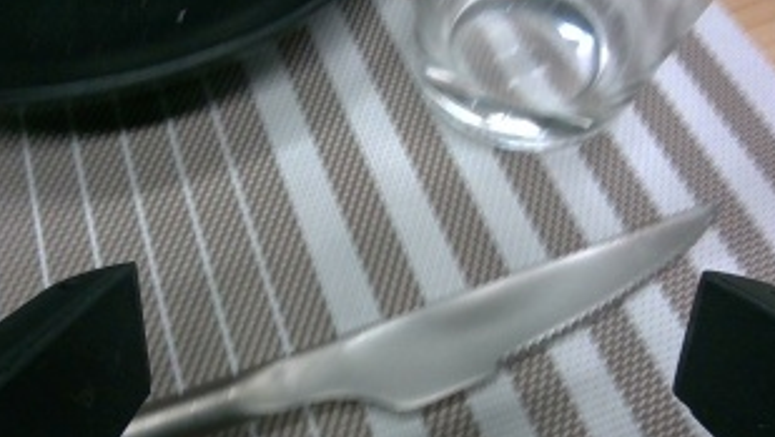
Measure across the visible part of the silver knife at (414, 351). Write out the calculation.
True size ≈ 2.1 cm
Opposite edges: (401, 316), (433, 403)
Size in the image = √((433 − 401)² + (403 − 316)²) = 93 px
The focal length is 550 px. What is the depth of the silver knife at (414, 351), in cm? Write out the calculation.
Distance = focal length × true size ÷ size in the image = 550 × 2.1 ÷ 93 = 12.4 cm
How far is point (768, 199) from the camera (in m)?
0.146
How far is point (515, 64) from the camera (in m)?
0.162
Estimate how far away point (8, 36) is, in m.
0.149
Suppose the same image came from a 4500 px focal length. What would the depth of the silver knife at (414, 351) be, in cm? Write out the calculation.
Distance = focal length × true size ÷ size in the image = 4500 × 2.1 ÷ 93 = 101.6 cm
